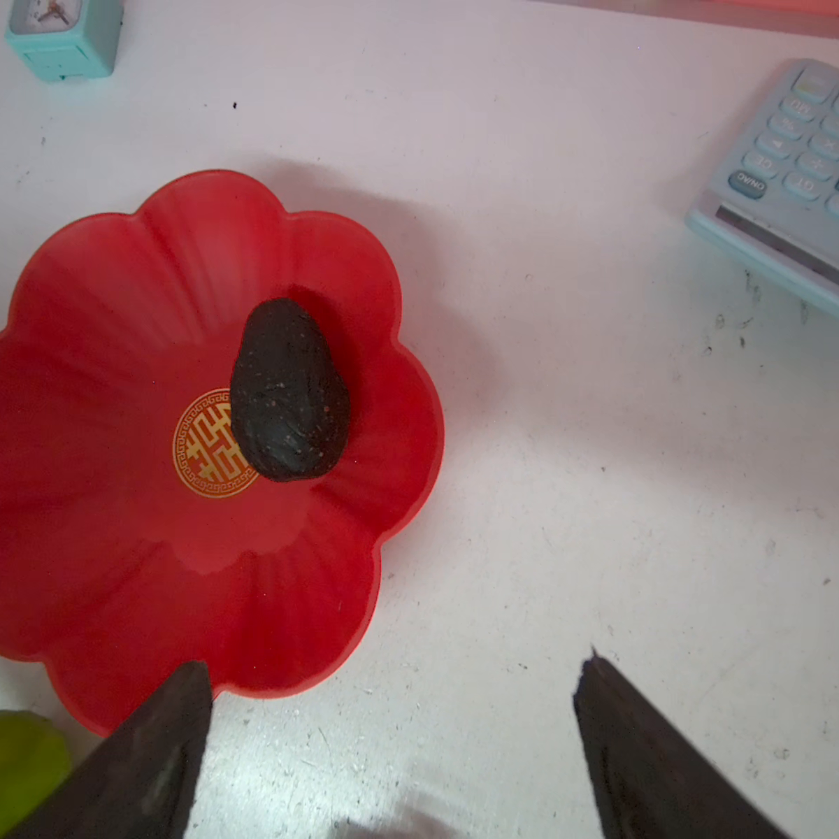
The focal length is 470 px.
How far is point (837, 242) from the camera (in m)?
0.229
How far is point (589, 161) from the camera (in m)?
0.283
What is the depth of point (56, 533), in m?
0.257
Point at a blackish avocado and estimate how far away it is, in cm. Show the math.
Pixel: (288, 389)
Edges: (286, 297), (292, 479)
Span in pixels = sqrt((292 - 286)**2 + (479 - 297)**2) = 182 px
Physical span ~ 8.9 cm
Distance from the camera = focal length * physical span / span in pixels = 470 * 8.9 / 182 = 23.0 cm
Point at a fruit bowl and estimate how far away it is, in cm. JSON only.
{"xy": [138, 557], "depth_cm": 26.3}
